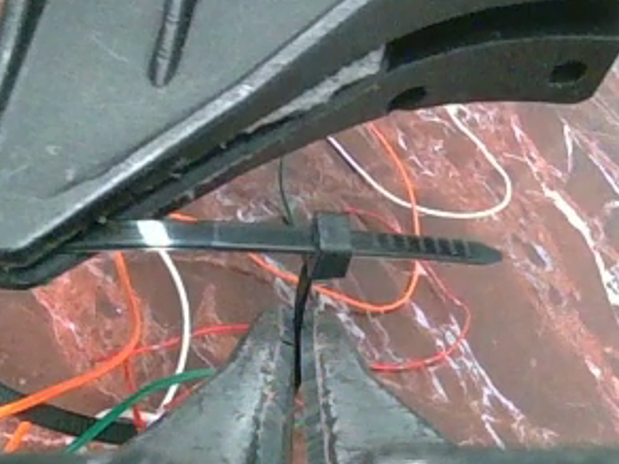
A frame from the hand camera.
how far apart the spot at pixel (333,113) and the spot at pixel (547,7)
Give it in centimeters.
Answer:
4.2 cm
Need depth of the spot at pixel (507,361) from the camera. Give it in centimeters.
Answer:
39.0 cm
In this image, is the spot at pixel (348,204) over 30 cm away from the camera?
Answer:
Yes
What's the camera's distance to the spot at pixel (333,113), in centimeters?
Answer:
13.6 cm
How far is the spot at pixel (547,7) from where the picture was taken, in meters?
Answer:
0.142 m
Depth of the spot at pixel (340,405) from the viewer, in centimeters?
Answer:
9.5 cm
